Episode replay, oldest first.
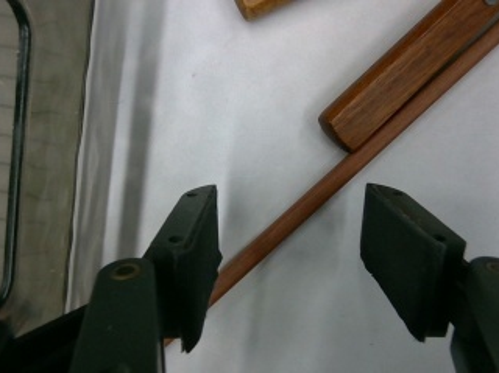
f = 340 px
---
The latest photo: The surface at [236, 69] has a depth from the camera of 11.7 cm.
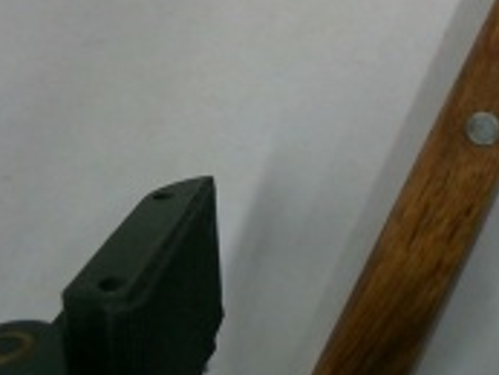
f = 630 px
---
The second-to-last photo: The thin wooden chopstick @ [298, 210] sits 11.8 cm from the camera.
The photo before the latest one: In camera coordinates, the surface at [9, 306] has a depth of 9.7 cm.
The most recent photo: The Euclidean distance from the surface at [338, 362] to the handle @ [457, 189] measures 4.0 cm.
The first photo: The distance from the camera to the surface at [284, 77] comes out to 11.6 cm.
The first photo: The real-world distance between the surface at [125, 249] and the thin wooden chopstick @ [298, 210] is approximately 6.6 cm.
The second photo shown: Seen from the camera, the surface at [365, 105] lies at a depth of 12.0 cm.
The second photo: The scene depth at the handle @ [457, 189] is 11.2 cm.
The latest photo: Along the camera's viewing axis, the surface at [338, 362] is 11.8 cm out.
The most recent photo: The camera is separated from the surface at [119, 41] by 12.7 cm.
